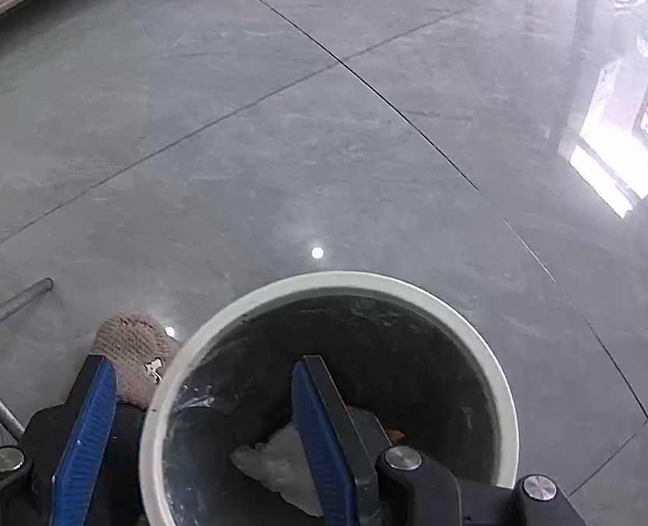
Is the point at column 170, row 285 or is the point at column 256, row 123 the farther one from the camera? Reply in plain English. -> The point at column 256, row 123 is further.
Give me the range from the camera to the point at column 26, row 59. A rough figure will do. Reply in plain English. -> Looks like 108 cm.
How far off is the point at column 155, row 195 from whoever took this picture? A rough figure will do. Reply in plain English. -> 75 cm or so.
